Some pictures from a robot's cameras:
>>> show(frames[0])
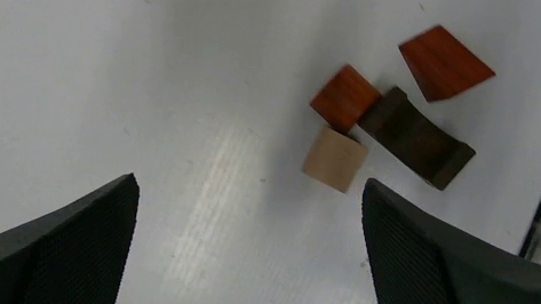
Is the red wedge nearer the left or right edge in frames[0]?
right
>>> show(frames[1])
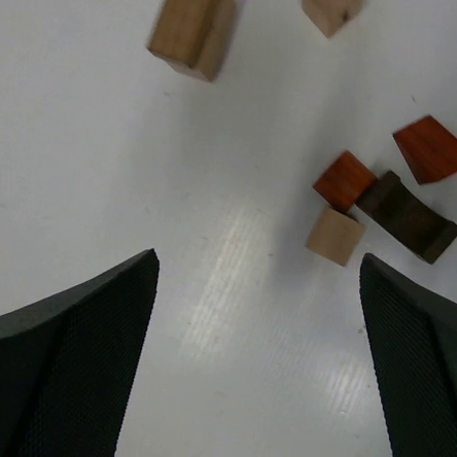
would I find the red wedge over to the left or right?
right
